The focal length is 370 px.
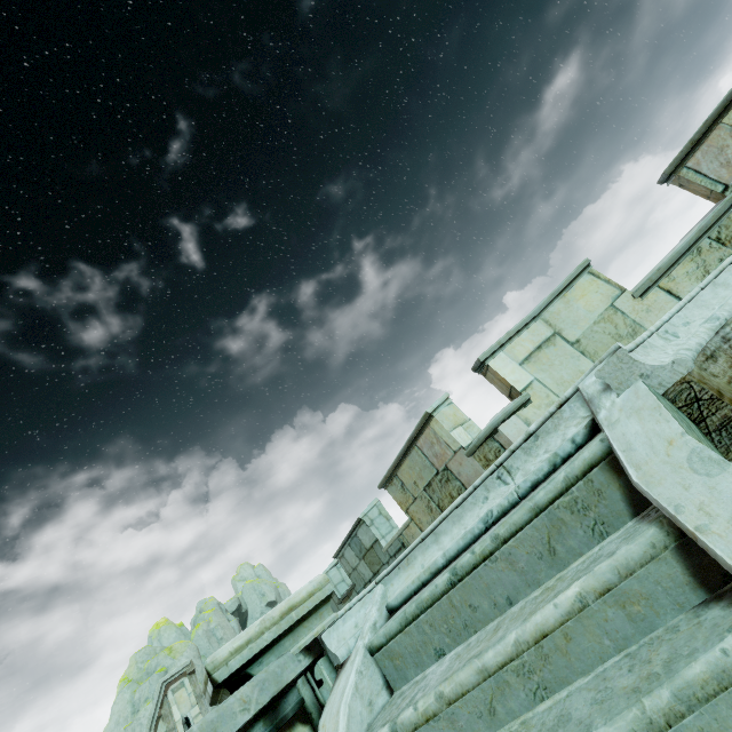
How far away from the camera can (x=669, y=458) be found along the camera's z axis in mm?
1360

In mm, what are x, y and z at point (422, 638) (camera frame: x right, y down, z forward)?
(339, 1632, 2189)

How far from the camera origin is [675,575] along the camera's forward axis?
133 cm

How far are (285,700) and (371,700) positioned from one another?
0.54m

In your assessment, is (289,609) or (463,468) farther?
(463,468)

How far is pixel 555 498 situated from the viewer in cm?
176

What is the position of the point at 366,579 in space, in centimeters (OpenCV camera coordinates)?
(1, 493, 846)

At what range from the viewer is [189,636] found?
35.7 m

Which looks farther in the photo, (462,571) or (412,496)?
(412,496)

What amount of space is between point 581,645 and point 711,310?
6.94ft

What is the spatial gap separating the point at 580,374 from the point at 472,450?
179 centimetres

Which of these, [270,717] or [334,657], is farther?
[334,657]

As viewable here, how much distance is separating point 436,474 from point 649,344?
4.31 meters

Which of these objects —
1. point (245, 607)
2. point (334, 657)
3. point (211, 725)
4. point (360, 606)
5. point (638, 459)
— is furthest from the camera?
point (245, 607)

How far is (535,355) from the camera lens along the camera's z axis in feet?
17.2

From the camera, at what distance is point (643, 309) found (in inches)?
196

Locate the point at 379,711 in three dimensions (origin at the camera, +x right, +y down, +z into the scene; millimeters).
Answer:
(78, 2046, 2164)

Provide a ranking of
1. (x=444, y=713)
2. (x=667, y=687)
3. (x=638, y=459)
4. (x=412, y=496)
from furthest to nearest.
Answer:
(x=412, y=496)
(x=444, y=713)
(x=638, y=459)
(x=667, y=687)

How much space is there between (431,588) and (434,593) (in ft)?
0.09

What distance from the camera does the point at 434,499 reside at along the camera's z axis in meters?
6.10

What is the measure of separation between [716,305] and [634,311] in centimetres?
311

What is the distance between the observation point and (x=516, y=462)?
2.20 metres

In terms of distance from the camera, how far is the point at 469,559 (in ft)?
6.59
